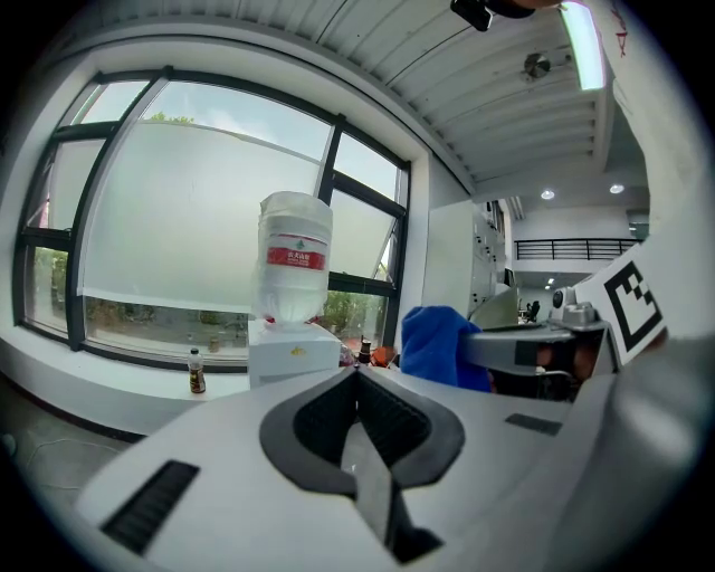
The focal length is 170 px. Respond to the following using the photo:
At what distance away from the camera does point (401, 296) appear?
1632 millimetres

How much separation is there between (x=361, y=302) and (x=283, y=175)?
1303mm

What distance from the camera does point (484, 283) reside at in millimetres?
1321

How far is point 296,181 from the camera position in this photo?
1.123 m

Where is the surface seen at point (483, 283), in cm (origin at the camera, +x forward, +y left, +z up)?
(130.2, -111.5, 1.9)

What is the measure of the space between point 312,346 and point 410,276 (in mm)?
1281

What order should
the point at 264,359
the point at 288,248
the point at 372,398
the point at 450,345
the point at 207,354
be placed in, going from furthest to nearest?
the point at 207,354 → the point at 288,248 → the point at 264,359 → the point at 450,345 → the point at 372,398

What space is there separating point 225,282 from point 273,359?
0.792m

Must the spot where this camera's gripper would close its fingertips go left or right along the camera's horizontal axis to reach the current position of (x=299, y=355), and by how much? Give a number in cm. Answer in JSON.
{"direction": "left", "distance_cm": 18.6}

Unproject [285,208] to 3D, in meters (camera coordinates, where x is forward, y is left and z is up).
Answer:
(0.489, 0.231, 0.247)

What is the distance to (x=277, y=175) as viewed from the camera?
1.039 meters

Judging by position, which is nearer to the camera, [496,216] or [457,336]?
[457,336]

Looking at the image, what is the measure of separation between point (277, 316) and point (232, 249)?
75.4cm

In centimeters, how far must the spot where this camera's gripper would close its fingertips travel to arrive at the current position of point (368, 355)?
127.1

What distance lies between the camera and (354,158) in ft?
4.691

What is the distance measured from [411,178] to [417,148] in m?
0.347

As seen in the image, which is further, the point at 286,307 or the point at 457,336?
the point at 286,307

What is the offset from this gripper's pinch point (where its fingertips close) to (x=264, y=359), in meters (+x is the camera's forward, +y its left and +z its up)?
(0.314, 0.275, -0.158)

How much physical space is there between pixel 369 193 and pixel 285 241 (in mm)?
1214

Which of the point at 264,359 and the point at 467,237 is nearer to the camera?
the point at 264,359

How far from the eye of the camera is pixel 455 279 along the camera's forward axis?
1216 millimetres

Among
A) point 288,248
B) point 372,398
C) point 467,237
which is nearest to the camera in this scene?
point 372,398

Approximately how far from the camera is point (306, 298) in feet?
1.763

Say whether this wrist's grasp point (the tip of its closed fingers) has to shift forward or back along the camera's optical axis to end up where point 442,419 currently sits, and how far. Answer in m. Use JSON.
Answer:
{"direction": "back", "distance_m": 0.060}

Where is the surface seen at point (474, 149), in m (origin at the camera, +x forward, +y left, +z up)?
(1.534, -1.475, 1.730)

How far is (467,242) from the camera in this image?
45.61 inches

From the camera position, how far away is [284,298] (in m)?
0.500
